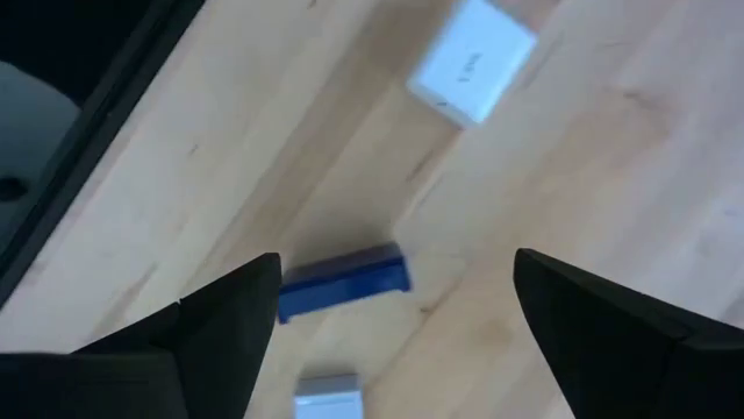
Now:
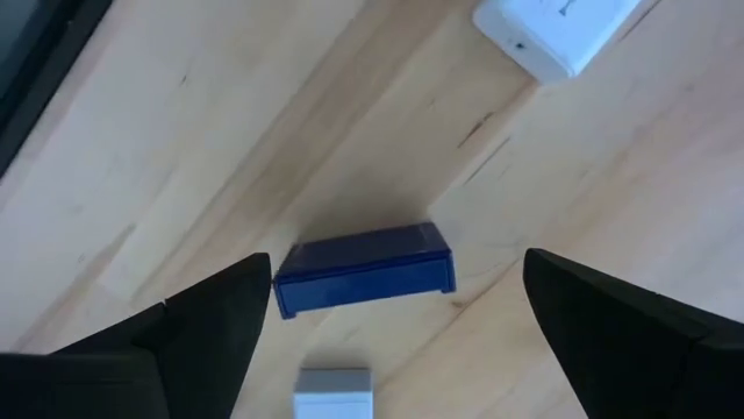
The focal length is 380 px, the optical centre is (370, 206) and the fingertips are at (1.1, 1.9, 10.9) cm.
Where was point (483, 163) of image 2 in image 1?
[428, 192]
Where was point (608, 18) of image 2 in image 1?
[496, 79]
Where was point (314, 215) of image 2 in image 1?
[303, 243]
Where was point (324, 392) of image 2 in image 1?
[321, 394]
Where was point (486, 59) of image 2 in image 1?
[420, 114]
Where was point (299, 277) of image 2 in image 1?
[291, 288]
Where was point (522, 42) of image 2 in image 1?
[441, 102]
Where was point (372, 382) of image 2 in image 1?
[360, 384]
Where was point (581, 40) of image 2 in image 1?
[480, 97]
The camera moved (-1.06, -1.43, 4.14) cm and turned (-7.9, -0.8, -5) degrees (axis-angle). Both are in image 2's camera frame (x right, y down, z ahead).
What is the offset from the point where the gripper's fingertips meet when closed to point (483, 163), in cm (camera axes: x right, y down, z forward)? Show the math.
In image 1: (428, 192)
Lens distortion: small
With the camera's turn undone = (428, 192) rotated by (7.9, 0.8, 5) degrees = (438, 144)
Shift in x = 438 - 483 = -45 px
Pixels from centre = 438 - 370 = 68 px
Depth = (focal length * move right - pixels from centre * move ahead) / shift = (380 * (-1.06) - 68 * 4.14) / (-45) = (-402.8 - 281.52) / (-45) = -684.32 / (-45) = 15.2 cm
Right of the camera = (x - centre x) * depth / focal length = (483 - 370) * 15.2 / 380 = 4.5 cm
Down from the camera = (y - centre y) * depth / focal length = (163 - 206) * 15.2 / 380 = -1.7 cm
Offset = (right, down, depth) - fingertips = (4.5, -1.7, 15.2) - (1.1, 1.9, 10.9) = (3.4, -3.6, 4.3) cm
If I closed now, would that point be between the fingertips? no
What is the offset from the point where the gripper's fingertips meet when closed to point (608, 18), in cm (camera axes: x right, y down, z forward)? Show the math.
In image 1: (496, 79)
Lens distortion: small
With the camera's turn undone = (496, 79) rotated by (7.9, 0.8, 5) degrees = (523, 30)
Shift in x = 523 - 608 = -85 px
Pixels from centre = 523 - 370 = 153 px
Depth = (focal length * move right - pixels from centre * move ahead) / shift = (380 * (-1.06) - 153 * 4.14) / (-85) = (-402.8 - 633.42) / (-85) = -1036.22 / (-85) = 12.2 cm
Right of the camera: about 7.8 cm
Down from the camera: about -6.1 cm
Offset = (right, down, depth) - fingertips = (7.8, -6.1, 12.2) - (1.1, 1.9, 10.9) = (6.7, -8.0, 1.3) cm
If I closed now, would that point be between the fingertips? no
